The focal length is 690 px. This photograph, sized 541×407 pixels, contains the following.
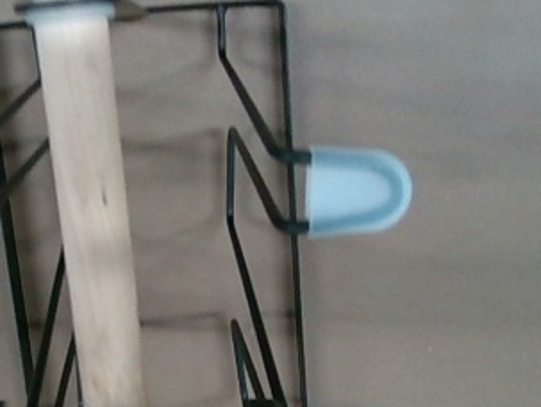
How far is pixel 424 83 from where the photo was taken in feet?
1.021

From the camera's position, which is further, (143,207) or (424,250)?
(424,250)

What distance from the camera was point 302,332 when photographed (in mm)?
333

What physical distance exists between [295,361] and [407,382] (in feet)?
0.182

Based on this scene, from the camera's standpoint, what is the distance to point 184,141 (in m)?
0.305

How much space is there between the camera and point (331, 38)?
0.988 ft

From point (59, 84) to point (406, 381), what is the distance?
27.0 centimetres

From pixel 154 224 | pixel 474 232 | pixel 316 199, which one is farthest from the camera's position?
pixel 474 232

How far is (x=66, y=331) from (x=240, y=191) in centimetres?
10.6

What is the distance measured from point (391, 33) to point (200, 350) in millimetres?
169

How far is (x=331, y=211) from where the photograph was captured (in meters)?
0.167

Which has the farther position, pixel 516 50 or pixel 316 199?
pixel 516 50

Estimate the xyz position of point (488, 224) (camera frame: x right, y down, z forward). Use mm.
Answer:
(98, 9, 332)

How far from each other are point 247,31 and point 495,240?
149mm

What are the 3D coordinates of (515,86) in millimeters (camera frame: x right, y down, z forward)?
(105, -51, 317)

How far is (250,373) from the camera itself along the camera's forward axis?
13.12 inches

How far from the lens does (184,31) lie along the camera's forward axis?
29.2cm

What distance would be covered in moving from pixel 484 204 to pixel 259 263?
10.5 centimetres

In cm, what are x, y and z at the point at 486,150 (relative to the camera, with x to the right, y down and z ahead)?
(9.5, -2.4, 32.3)

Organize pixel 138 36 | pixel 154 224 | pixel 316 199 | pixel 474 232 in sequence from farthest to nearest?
pixel 474 232 → pixel 154 224 → pixel 138 36 → pixel 316 199

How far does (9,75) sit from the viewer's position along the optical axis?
0.287 metres

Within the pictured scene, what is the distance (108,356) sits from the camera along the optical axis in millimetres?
137

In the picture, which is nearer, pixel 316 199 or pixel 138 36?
pixel 316 199
